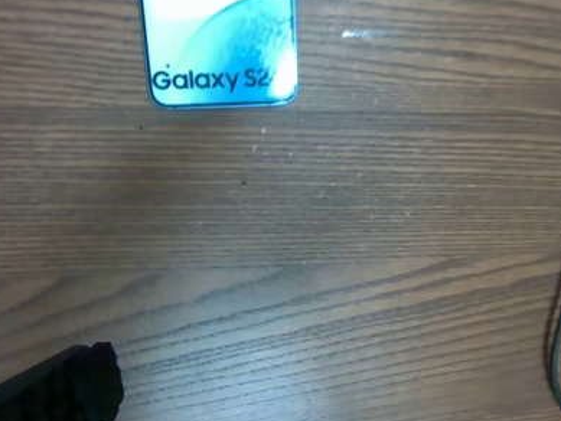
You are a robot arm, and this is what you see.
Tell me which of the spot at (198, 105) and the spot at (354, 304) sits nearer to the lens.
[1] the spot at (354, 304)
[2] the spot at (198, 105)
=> 2
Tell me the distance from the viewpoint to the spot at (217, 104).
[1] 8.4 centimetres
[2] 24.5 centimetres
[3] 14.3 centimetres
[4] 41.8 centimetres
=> 2
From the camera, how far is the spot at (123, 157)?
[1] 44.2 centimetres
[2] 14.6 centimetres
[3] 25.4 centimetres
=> 3
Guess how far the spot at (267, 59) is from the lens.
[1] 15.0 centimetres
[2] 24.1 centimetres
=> 2
